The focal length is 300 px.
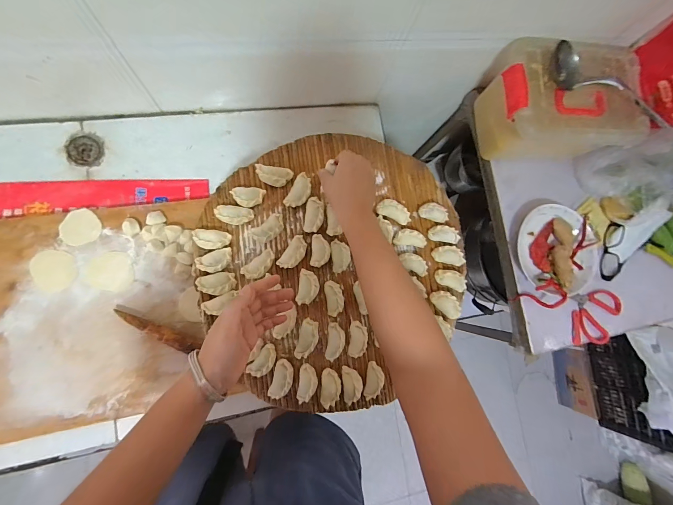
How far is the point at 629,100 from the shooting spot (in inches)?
22.65

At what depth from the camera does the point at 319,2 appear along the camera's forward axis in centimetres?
53.8

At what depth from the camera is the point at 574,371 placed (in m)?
1.392

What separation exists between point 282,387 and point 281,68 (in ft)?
1.950

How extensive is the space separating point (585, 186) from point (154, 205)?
95.3cm

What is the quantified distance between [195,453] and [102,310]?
296 mm

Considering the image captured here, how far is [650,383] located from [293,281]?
1.300 metres

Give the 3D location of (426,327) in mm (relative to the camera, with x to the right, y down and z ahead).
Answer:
(101, 84, 337)

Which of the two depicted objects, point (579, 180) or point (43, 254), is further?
point (579, 180)

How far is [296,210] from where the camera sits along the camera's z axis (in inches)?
20.04

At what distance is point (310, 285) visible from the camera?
477mm

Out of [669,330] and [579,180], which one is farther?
[669,330]

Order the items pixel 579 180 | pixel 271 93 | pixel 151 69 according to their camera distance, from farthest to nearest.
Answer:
pixel 579 180, pixel 271 93, pixel 151 69

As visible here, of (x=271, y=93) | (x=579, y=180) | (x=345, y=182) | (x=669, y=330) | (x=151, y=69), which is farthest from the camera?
(x=669, y=330)

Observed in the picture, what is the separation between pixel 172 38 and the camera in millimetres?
492

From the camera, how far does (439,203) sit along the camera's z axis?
21.94 inches

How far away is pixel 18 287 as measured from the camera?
50.9 cm

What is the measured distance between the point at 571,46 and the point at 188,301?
2.740 feet

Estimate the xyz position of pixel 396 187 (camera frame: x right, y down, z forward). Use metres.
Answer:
(0.110, -0.119, 0.548)

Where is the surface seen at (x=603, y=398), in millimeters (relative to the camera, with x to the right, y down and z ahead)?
(1132, 616, 1272)

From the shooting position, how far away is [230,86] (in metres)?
0.597

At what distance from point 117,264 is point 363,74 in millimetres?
594

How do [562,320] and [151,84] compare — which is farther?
[562,320]
